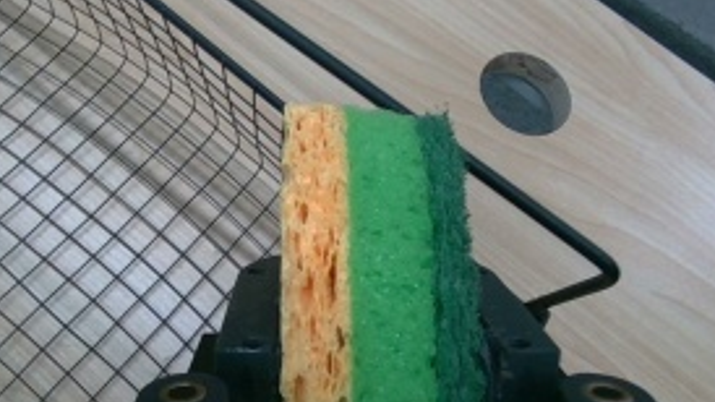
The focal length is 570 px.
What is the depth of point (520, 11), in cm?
30.4
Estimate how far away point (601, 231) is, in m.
0.269
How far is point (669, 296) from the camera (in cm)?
26.4
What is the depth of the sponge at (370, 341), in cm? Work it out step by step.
True span ≈ 2.5 cm
Opposite edges: (283, 341), (478, 341)
Span in the image = 478 - 283 = 195 px
Distance = focal length · true span / span in the image = 570 · 2.5 / 195 = 7.3 cm
